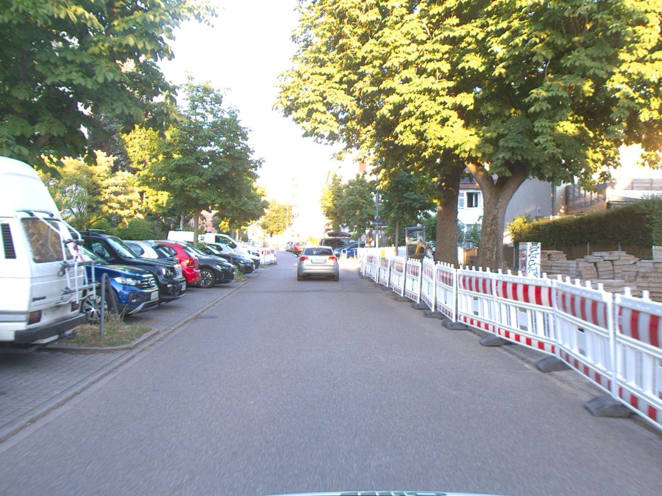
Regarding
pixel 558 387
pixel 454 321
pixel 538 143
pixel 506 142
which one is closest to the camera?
pixel 558 387

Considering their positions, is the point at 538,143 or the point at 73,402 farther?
the point at 538,143

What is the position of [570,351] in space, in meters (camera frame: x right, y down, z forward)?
(2.96, 1.23, 8.18)

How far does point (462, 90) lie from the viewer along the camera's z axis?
20.1 meters

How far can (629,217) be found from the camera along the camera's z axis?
20.5 meters

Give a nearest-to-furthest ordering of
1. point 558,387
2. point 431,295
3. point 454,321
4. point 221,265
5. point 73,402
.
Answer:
1. point 73,402
2. point 558,387
3. point 454,321
4. point 431,295
5. point 221,265

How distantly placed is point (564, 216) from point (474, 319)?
1601 cm

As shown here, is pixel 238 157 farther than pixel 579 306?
Yes

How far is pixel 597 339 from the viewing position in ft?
23.0

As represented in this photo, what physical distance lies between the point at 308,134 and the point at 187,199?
7.86m

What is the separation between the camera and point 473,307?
39.9 ft

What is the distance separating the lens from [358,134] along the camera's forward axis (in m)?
25.4

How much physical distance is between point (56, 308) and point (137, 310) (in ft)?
14.0

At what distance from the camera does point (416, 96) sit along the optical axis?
18.4 meters

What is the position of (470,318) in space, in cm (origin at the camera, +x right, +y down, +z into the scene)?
(258, 125, 1230)

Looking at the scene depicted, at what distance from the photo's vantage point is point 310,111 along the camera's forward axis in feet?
71.2

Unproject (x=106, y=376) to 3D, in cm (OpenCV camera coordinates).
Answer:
(-265, 145, 801)

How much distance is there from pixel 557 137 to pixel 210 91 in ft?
51.8

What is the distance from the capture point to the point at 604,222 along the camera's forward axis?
22.5m

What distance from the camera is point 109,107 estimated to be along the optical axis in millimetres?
9811

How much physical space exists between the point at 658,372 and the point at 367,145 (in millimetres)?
19444

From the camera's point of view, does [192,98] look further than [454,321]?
Yes

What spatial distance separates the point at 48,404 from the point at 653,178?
27724 mm
